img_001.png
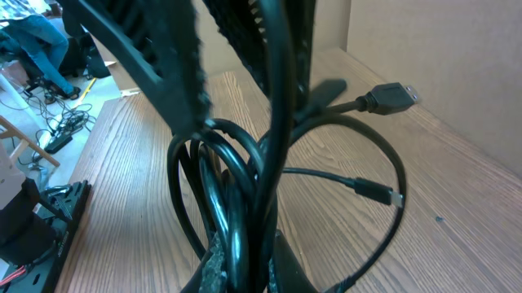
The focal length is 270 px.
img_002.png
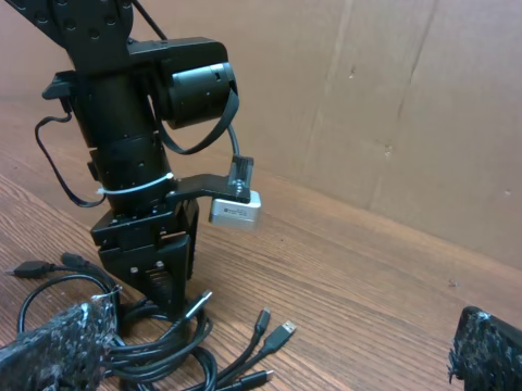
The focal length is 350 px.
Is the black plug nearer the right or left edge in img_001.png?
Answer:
right
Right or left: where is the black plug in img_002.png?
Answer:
left
